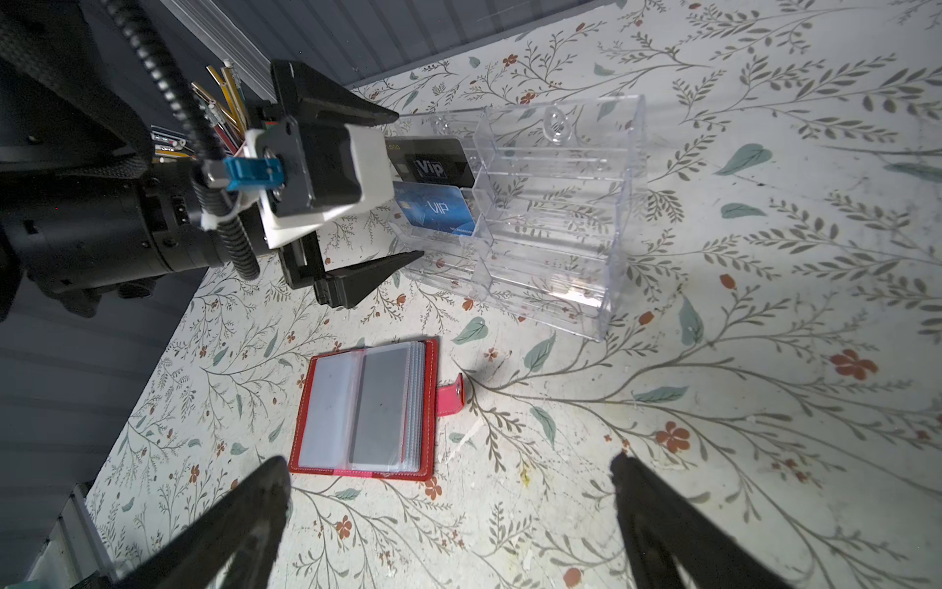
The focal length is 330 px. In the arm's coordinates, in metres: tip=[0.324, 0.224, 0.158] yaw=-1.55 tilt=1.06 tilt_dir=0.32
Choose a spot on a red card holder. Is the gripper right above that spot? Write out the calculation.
Red card holder: pixel (423, 475)
Spot straight below the gripper: (565, 486)
Offset right in the image ~ -0.103 m
Offset up in the image ~ 0.006 m
Image right, in the arm's axes = (cos(yaw), sin(yaw)) = (cos(-1.55), sin(-1.55)) = (0.021, -1.000)
Image up, in the arm's axes = (-sin(yaw), cos(yaw)) = (1.000, 0.021)
Move = offset right * image right + offset up * image up = -0.103 * (0.021, -1.000) + 0.006 * (1.000, 0.021) = (0.004, 0.103) m
New position = tip + move = (0.324, 0.224) + (0.004, 0.103) = (0.328, 0.327) m
Length of the move = sqrt(0.004**2 + 0.103**2) = 0.103 m
Lined up (within 0.02 m)? 0.103 >= 0.02, so no
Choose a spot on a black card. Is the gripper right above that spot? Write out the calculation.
Black card: pixel (430, 160)
Spot straight below the gripper: (565, 486)
Offset right in the image ~ -0.049 m
Offset up in the image ~ 0.199 m
Image right, in the arm's axes = (cos(yaw), sin(yaw)) = (cos(-1.55), sin(-1.55)) = (0.021, -1.000)
Image up, in the arm's axes = (-sin(yaw), cos(yaw)) = (1.000, 0.021)
Move = offset right * image right + offset up * image up = -0.049 * (0.021, -1.000) + 0.199 * (1.000, 0.021) = (0.198, 0.053) m
New position = tip + move = (0.324, 0.224) + (0.198, 0.053) = (0.522, 0.277) m
Length of the move = sqrt(0.198**2 + 0.053**2) = 0.205 m
Lined up (within 0.02 m)? 0.205 >= 0.02, so no
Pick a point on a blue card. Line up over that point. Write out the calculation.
Blue card: pixel (433, 205)
Spot straight below the gripper: (565, 486)
Offset right in the image ~ -0.065 m
Offset up in the image ~ 0.191 m
Image right, in the arm's axes = (cos(yaw), sin(yaw)) = (cos(-1.55), sin(-1.55)) = (0.021, -1.000)
Image up, in the arm's axes = (-sin(yaw), cos(yaw)) = (1.000, 0.021)
Move = offset right * image right + offset up * image up = -0.065 * (0.021, -1.000) + 0.191 * (1.000, 0.021) = (0.190, 0.069) m
New position = tip + move = (0.324, 0.224) + (0.190, 0.069) = (0.514, 0.293) m
Length of the move = sqrt(0.190**2 + 0.069**2) = 0.202 m
Lined up before the move (within 0.02 m)? 0.202 >= 0.02, so no
